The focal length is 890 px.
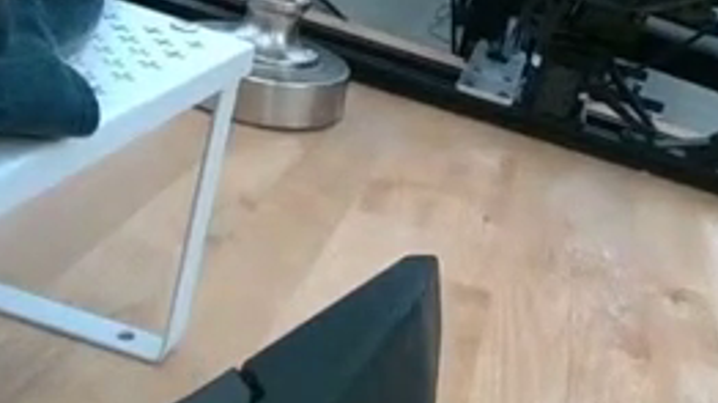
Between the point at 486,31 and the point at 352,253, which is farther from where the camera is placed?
the point at 486,31

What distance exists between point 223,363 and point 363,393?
12.79 inches

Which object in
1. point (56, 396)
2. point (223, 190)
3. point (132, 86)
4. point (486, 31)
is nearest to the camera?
point (132, 86)

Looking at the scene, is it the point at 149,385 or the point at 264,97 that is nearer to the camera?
the point at 149,385

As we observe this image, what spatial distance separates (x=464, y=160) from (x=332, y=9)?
0.41 meters

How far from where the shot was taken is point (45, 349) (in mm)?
383

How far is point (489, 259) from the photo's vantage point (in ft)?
1.75

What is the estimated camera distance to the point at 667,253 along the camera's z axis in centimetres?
59.9

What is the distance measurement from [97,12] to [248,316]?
0.17 metres

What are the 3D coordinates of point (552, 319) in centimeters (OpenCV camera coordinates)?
(10.6, 6.4, 48.0)

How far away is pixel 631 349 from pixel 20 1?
0.34 metres

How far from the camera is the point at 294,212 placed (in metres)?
0.53

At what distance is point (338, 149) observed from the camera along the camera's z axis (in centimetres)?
63.4

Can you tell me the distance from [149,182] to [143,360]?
16.4cm

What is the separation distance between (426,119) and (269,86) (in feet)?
0.52

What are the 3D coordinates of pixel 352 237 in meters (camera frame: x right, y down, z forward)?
(-0.002, 0.020, 0.524)

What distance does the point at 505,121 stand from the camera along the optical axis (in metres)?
0.77

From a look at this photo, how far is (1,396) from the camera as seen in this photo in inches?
14.00

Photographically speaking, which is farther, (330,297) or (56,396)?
(330,297)

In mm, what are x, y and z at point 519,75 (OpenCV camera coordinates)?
(153, -120, 831)

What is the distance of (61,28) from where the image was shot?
0.29m

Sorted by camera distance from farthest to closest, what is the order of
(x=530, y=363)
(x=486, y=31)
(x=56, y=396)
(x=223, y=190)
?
(x=486, y=31), (x=223, y=190), (x=530, y=363), (x=56, y=396)

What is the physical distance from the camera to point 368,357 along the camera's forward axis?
0.08m
